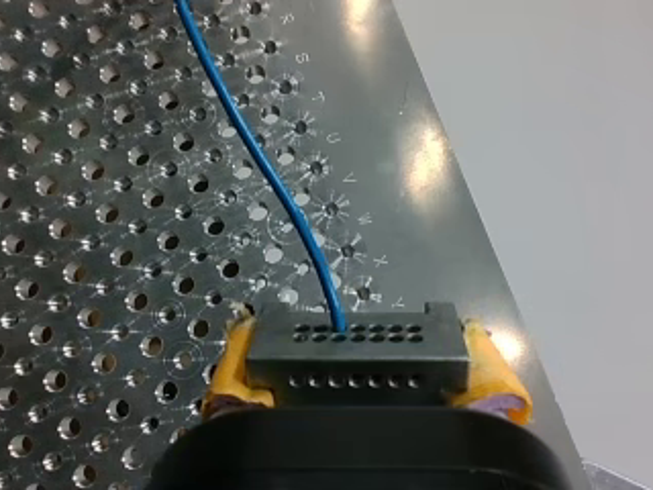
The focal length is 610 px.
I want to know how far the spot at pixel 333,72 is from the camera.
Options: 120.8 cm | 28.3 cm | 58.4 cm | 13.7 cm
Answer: 28.3 cm
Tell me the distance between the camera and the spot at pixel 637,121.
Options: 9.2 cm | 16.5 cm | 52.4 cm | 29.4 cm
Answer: 29.4 cm
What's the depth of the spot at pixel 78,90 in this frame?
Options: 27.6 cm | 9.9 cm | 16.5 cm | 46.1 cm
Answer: 27.6 cm
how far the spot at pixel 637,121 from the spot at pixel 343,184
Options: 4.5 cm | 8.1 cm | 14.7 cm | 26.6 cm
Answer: 14.7 cm
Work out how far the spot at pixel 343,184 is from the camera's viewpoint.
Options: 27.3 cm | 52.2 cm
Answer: 27.3 cm
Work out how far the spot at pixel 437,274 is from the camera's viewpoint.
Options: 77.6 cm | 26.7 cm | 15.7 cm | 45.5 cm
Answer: 26.7 cm
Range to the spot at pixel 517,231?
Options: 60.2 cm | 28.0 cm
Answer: 28.0 cm
